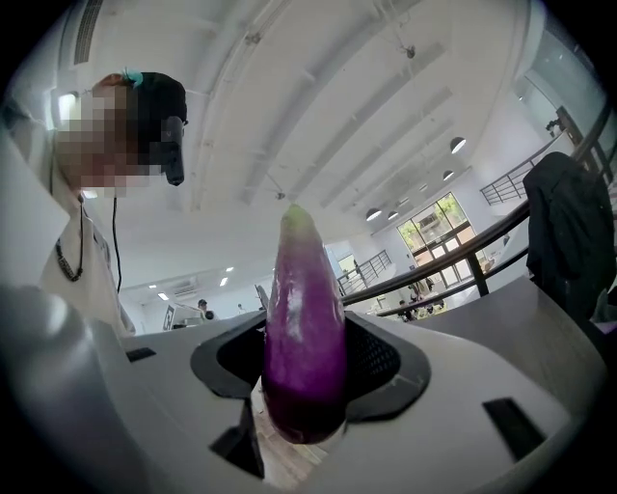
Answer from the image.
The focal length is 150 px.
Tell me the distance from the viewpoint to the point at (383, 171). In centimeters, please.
440.4 centimeters.

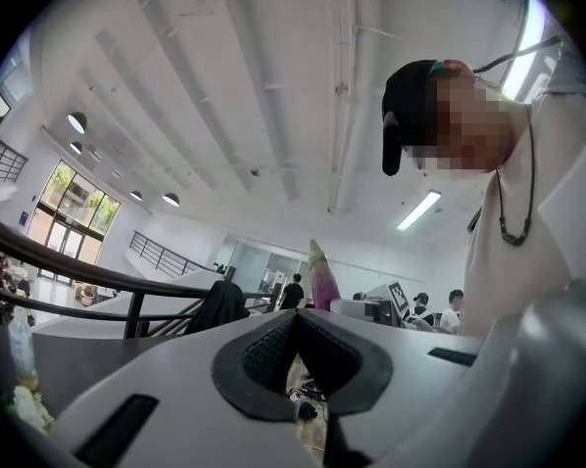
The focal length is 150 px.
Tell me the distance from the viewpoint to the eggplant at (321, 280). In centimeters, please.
21.4 centimeters.

